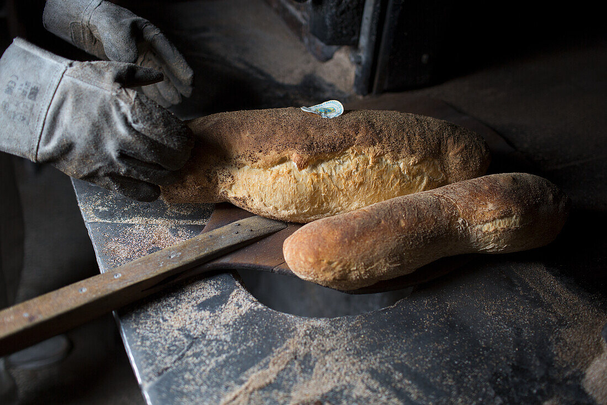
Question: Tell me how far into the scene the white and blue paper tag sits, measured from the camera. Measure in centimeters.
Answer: 75.7

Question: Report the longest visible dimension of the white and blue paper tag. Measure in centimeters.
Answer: 5.5

